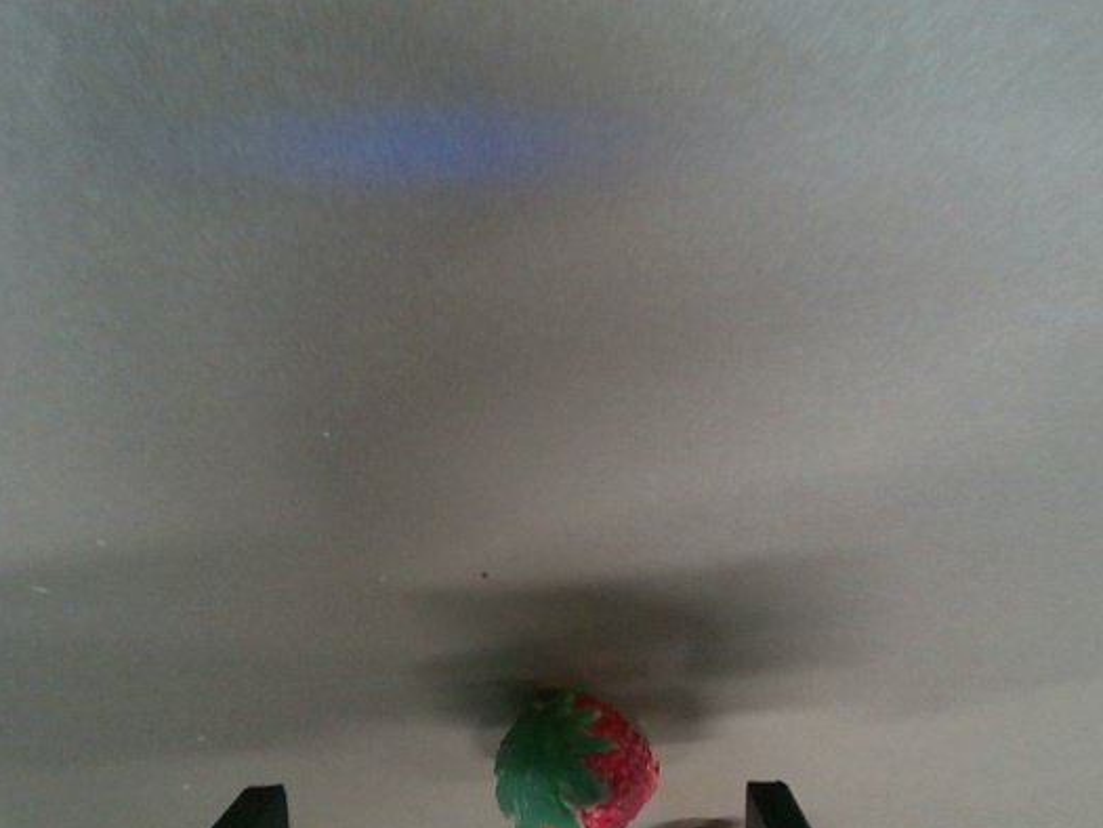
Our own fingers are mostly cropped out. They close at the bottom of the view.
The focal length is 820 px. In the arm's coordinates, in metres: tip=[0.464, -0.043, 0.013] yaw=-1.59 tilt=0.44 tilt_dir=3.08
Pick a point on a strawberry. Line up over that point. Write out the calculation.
Strawberry: at (578, 774)
Spot straight below the gripper: (519, 799)
Error right in the image ≈ 0.012 m
Error up in the image ≈ 0.010 m
Image right, in the arm's axes = (cos(yaw), sin(yaw)) = (cos(-1.59), sin(-1.59)) = (-0.019, -1.000)
Image up, in the arm's axes = (-sin(yaw), cos(yaw)) = (1.000, -0.019)
Move = error right × image right + error up × image up = 0.012 × (-0.019, -1.000) + 0.010 × (1.000, -0.019) = (0.010, -0.012) m
Target = tip + move = (0.464, -0.043) + (0.010, -0.012) = (0.474, -0.055) m
Distance to move = √(0.010² + (-0.012)²) = 0.016 m
Already lined up (within 0.02 m)? 0.016 < 0.02, so yes
